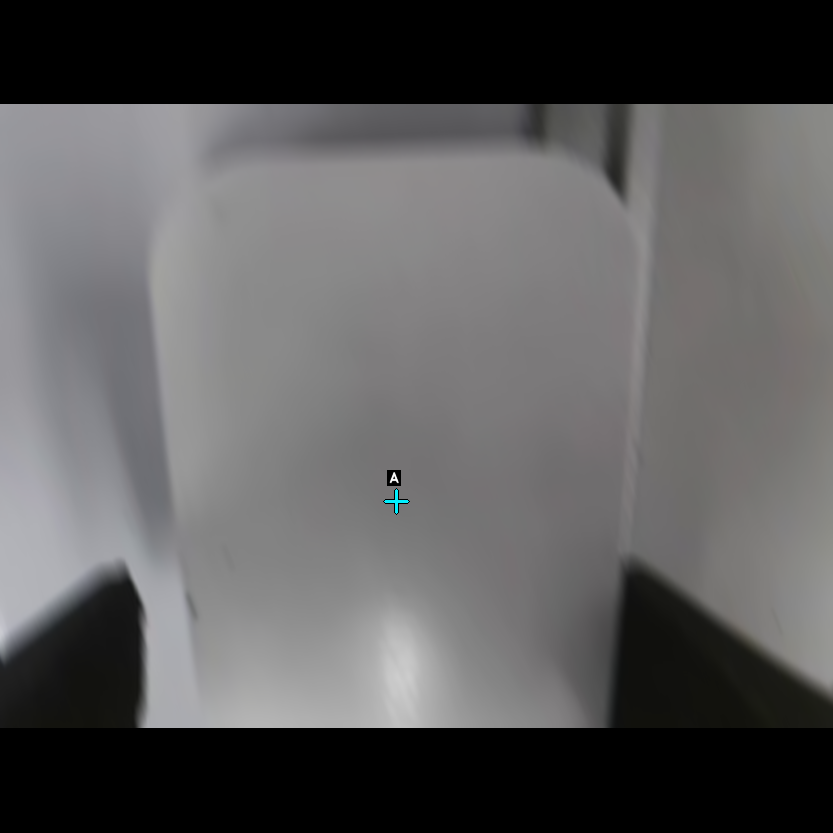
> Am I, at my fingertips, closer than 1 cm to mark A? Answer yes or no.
no
